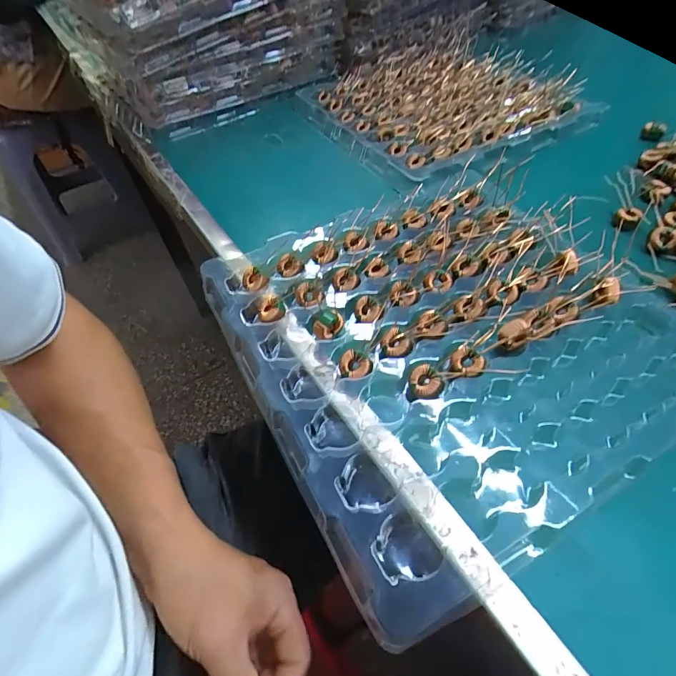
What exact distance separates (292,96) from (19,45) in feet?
3.370

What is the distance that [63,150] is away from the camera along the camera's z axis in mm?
1410

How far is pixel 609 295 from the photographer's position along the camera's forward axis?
11.46 inches

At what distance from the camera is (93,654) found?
8.83 inches

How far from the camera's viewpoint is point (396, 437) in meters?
0.251

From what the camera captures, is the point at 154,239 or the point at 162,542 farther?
the point at 154,239

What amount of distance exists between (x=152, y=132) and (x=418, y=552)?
559mm

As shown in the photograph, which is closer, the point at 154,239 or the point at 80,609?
the point at 80,609

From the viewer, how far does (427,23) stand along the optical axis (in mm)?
652

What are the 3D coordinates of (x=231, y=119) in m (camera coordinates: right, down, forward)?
(-0.152, -0.310, 0.568)

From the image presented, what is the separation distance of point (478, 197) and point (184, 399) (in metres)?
1.012

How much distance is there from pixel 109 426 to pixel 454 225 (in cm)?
32.6

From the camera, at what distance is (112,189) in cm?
146.9

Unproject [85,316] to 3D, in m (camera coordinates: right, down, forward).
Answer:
(-0.216, -0.018, 0.341)

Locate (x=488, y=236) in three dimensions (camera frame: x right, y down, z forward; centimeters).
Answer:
(12.9, -8.7, 34.4)

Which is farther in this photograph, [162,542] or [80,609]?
[162,542]

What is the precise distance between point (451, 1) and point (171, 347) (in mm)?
1094

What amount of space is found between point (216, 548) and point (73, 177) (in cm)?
171.0

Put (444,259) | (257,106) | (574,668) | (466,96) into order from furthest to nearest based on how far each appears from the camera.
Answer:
(257,106) > (466,96) > (444,259) > (574,668)

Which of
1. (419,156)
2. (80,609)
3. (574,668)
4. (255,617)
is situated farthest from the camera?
(419,156)

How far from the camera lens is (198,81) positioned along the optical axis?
532 millimetres

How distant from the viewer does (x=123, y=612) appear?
248 mm

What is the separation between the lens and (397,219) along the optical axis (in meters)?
0.364
